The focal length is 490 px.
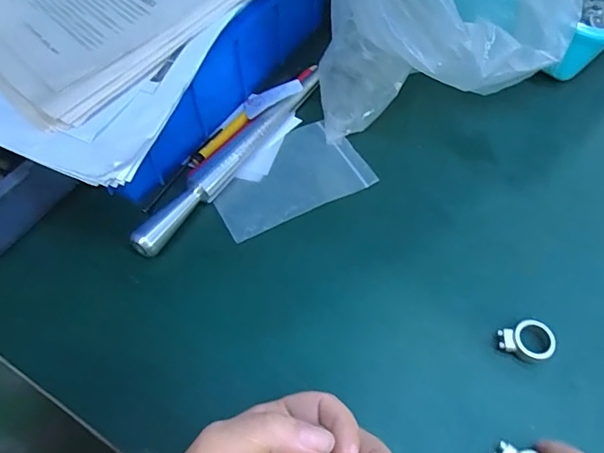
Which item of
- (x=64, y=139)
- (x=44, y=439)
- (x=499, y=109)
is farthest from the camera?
(x=44, y=439)

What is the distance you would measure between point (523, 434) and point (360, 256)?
0.150 m

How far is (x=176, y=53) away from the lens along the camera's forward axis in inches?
12.58

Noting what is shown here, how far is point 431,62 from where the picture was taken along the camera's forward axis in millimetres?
320

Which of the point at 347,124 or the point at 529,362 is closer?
the point at 529,362

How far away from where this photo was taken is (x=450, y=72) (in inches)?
12.74

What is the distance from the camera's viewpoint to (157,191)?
38.3 centimetres

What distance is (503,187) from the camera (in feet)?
1.283

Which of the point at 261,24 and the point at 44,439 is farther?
the point at 44,439

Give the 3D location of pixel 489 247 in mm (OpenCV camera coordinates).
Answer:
(139, 16, 360)

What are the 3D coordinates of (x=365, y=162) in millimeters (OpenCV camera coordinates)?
(52, -52, 400)

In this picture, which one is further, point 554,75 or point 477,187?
point 554,75

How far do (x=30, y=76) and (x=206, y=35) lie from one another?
0.368 feet

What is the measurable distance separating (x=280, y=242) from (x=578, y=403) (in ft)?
0.712

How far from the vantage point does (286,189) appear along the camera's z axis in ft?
1.273

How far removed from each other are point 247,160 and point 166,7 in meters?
0.123

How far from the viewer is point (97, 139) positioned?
293 millimetres

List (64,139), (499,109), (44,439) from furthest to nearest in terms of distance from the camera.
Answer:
(44,439)
(499,109)
(64,139)

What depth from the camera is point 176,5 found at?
1.098 ft

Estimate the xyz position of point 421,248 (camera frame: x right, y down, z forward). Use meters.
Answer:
(0.087, 0.016, 0.357)

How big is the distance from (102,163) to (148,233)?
0.077 metres

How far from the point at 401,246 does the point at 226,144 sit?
0.162 m

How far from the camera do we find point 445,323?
0.325 m
